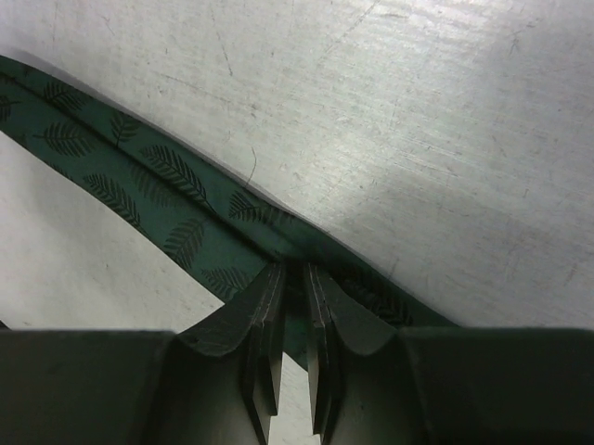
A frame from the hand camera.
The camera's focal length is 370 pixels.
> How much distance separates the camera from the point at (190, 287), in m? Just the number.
0.199
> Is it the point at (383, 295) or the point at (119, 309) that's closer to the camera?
point at (383, 295)
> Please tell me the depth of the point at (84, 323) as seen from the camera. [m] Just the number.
0.283
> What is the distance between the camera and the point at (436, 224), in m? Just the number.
0.121
